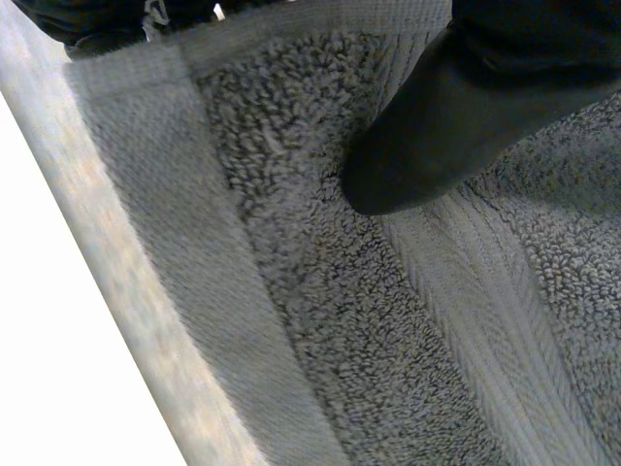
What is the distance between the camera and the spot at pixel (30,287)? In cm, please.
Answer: 64.8
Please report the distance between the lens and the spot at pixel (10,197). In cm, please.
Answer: 66.2
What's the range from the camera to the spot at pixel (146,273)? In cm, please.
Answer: 68.4
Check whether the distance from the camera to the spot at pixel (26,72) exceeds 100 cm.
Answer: no
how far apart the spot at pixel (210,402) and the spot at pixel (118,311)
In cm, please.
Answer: 22.9
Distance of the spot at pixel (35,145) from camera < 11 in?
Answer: no
